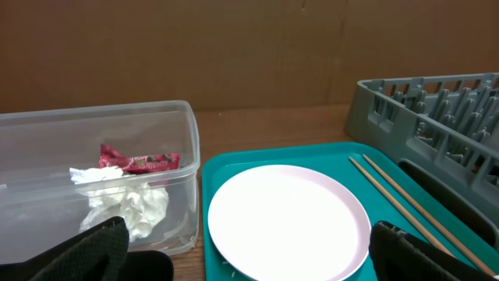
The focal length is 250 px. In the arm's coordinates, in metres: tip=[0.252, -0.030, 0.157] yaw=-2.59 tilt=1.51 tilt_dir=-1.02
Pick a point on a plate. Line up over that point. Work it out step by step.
Plate: at (288, 222)
Where the gripper would land: below the picture
Offset right in the picture ≈ 0.052 m
Offset up in the picture ≈ 0.151 m
Picture right, in the arm's axes = (cos(yaw), sin(yaw)) = (cos(-2.59), sin(-2.59)) = (-0.852, -0.524)
Picture up, in the arm's axes = (-sin(yaw), cos(yaw)) = (0.524, -0.852)
Move = offset right * picture right + offset up * picture up = 0.052 * (-0.852, -0.524) + 0.151 * (0.524, -0.852) = (0.035, -0.156) m
Goal = tip + move = (0.252, -0.030) + (0.035, -0.156) = (0.287, -0.186) m
Length of the move = sqrt(0.035^2 + (-0.156)^2) = 0.160 m
Lined up before moving (within 0.02 m)? 0.160 >= 0.02, so no
